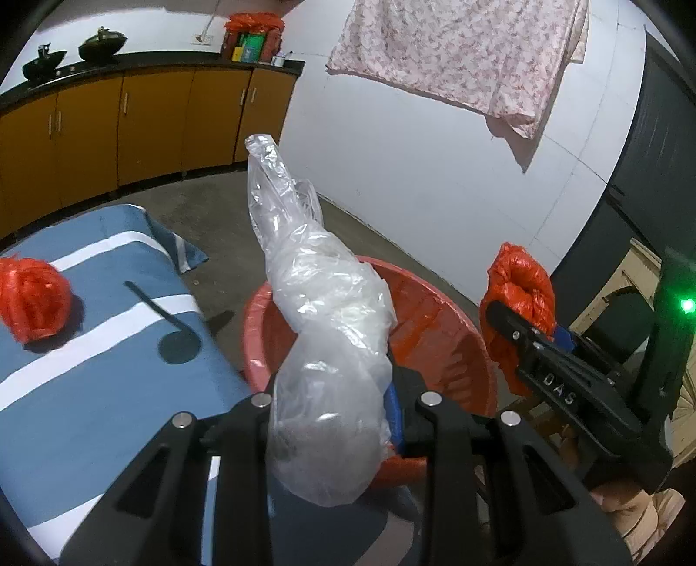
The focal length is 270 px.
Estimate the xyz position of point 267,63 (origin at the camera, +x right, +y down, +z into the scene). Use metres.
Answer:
(-0.577, -1.599, 1.380)

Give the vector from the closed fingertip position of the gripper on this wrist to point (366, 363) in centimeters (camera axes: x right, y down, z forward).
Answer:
(0.7, -0.8, -4.2)

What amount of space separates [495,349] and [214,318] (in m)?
0.836

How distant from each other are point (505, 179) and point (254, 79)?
60.63 inches

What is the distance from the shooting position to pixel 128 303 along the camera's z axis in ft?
0.601

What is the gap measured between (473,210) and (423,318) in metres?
1.026

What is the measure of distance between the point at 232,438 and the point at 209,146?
177.8 cm

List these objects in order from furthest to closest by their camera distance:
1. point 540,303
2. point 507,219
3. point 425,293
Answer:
point 507,219 → point 425,293 → point 540,303

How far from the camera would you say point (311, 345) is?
8.9cm

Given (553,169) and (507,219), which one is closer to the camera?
(553,169)

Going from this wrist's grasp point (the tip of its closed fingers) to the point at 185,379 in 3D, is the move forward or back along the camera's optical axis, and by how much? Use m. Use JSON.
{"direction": "forward", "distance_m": 0.031}

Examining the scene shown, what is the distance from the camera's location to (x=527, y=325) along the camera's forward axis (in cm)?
14.1

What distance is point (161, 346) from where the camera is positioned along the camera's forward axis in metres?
0.171

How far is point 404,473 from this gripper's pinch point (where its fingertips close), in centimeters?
11.4

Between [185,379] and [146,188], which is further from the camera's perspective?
[146,188]

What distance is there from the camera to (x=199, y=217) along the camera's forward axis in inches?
45.83

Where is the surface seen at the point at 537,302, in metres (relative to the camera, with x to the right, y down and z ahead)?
(0.141, 0.013, 0.162)

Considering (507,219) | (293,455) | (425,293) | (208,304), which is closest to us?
(293,455)

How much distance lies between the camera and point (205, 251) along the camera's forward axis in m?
1.014

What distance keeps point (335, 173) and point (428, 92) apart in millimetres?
776

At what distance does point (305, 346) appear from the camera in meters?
0.089

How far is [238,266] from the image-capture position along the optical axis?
3.329 ft

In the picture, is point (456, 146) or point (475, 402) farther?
point (456, 146)

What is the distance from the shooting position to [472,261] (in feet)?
4.175

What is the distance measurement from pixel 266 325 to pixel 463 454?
0.212 metres

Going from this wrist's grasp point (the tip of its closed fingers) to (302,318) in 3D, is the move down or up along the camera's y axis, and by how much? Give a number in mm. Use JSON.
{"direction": "up", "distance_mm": 21}

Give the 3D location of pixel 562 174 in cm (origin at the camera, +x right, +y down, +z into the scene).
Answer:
(95.9, -48.8, 82.9)
